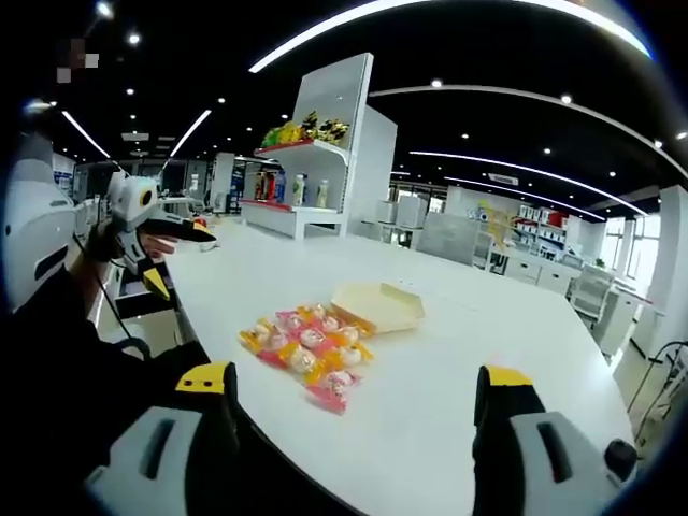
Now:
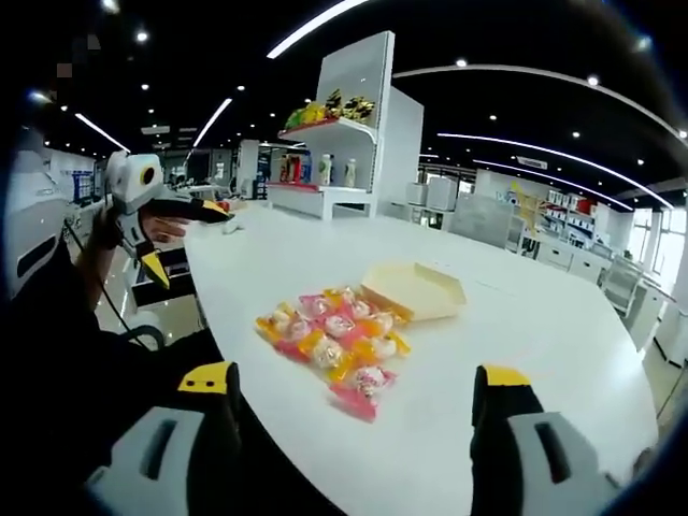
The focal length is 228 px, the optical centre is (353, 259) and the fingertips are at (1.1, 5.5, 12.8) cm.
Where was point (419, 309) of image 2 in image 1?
[382, 323]
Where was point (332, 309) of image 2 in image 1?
[305, 323]
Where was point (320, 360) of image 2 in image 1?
[297, 366]
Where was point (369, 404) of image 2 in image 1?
[339, 401]
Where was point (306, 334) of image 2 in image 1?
[284, 345]
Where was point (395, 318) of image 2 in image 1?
[360, 331]
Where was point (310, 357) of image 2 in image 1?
[288, 364]
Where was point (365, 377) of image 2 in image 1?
[335, 379]
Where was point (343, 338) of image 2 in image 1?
[316, 348]
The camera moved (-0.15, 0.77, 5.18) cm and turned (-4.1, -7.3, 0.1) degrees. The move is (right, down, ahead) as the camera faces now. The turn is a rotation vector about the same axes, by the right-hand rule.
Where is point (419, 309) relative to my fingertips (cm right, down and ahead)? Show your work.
Same point in image 1: (382, 323)
Lens distortion: small
Corrected for the turn = (382, 323) rotated by (4.1, 7.3, -0.1) degrees = (411, 307)
Parallax in x = 411 − 419 = -8 px, too small to triangulate
Depth by eye ≈ 33.3 cm
Right of the camera ≈ 10.1 cm
Down from the camera ≈ 7.5 cm
Offset = (right, down, depth) − fingertips = (10.1, 7.5, 33.3) − (1.1, 5.5, 12.8) = (9.0, 2.0, 20.5) cm
Between the fingers? no
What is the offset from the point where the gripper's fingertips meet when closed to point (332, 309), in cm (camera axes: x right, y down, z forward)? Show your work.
Same point in image 1: (305, 323)
Lens distortion: small
Corrected for the turn = (305, 323) rotated by (4.1, 7.3, -0.1) degrees = (335, 305)
Parallax in y = 305 − 309 = -4 px, too small to triangulate
Depth by eye ≈ 34.0 cm
Right of the camera = (x − centre x) × depth / focal length = (332 − 353) × 34.0 / 228 = -3.1 cm
Down from the camera = (y − centre y) × depth / focal length = (309 − 259) × 34.0 / 228 = 7.5 cm
Offset = (right, down, depth) − fingertips = (-3.1, 7.5, 34.0) − (1.1, 5.5, 12.8) = (-4.2, 2.0, 21.2) cm
Between the fingers? no
